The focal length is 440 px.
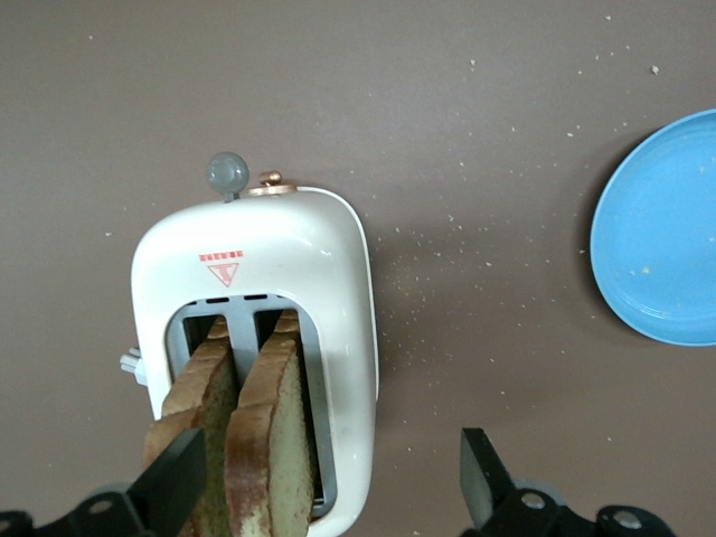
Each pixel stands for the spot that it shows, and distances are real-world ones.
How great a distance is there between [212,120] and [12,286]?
0.255 m

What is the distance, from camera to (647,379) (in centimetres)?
41.1

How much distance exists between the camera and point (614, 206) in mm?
365

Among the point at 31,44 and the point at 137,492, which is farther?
the point at 31,44

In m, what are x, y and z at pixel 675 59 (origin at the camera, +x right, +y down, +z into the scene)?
(0.255, -0.174, 0.350)

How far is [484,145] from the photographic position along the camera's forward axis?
1.214 feet

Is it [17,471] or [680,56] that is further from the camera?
[17,471]

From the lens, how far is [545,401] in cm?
41.9

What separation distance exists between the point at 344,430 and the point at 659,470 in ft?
1.221

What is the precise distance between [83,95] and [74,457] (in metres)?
0.361

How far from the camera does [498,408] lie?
42.3cm

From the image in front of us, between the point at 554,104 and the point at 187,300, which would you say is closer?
the point at 187,300

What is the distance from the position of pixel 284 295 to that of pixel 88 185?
0.271m

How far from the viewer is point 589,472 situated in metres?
0.435

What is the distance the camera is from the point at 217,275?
9.22 inches

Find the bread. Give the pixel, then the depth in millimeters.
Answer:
(252, 430), 187 millimeters

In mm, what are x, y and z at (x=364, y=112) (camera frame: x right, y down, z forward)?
(2, -137, 368)

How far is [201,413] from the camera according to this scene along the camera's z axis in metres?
0.203
